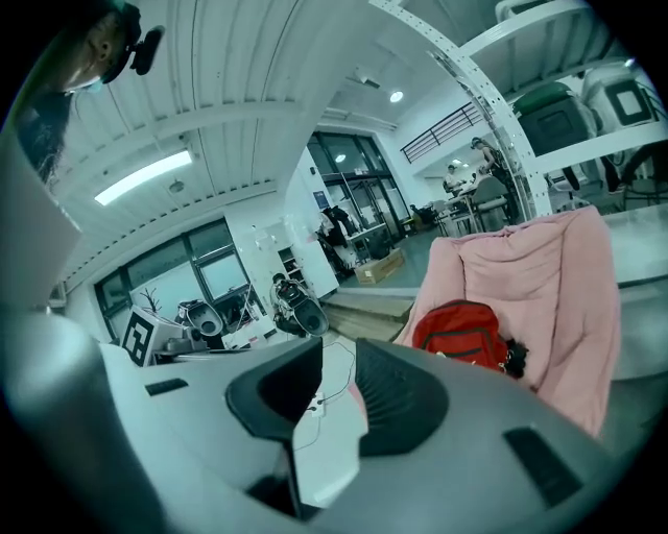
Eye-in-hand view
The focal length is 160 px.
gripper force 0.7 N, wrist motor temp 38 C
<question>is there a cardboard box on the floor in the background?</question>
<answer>Yes, there is.</answer>
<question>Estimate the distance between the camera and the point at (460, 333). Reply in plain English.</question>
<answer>That's 0.40 m.</answer>
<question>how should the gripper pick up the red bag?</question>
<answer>Pinch a fold of the fabric near the top and lift slowly, since it's soft and may sag.</answer>
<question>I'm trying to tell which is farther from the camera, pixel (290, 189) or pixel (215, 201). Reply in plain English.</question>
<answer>Pixel (290, 189) is the more distant one.</answer>
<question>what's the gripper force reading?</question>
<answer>0.7 N</answer>
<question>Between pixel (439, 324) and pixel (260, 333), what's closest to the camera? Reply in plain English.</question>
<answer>Pixel (439, 324) is in front.</answer>
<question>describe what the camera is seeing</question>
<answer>A fisheye view past dark gripper fingers of a bright indoor workspace, with a red bag on a padded pink chair, windows and equipment on the left, and people in the background.</answer>
